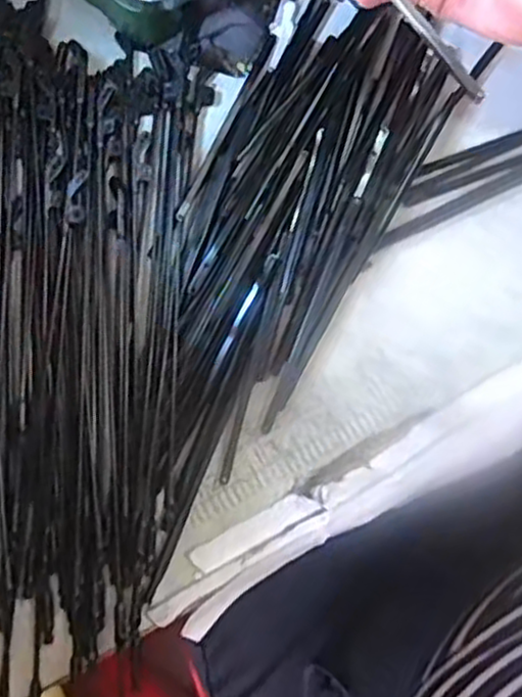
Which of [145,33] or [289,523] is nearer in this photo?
[289,523]

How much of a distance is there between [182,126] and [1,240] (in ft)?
0.292

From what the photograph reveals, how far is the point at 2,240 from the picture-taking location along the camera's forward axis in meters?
0.287

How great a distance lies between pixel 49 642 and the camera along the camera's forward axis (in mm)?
264

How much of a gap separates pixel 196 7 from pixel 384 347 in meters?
0.165

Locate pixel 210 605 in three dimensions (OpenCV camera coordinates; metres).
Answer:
(-0.019, 0.091, 0.274)

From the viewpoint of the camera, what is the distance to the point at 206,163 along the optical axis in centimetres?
29.3

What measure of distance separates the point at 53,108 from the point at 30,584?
18.5 cm

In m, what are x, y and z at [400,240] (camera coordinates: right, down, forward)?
(0.057, -0.045, 0.296)

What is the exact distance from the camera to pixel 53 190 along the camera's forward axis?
28.0cm

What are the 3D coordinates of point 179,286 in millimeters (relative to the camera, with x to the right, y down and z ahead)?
(-33, -25, 285)

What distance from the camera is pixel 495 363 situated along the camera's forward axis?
29.2 centimetres

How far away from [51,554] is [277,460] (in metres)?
0.088

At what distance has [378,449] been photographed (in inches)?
11.08

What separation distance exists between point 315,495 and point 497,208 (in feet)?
0.454

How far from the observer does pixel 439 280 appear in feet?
0.971

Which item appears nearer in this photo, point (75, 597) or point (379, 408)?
point (75, 597)

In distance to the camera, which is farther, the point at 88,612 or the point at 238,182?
the point at 238,182

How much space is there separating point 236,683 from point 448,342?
24.2cm

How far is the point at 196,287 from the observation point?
28.5 cm

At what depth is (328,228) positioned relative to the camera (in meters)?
0.292
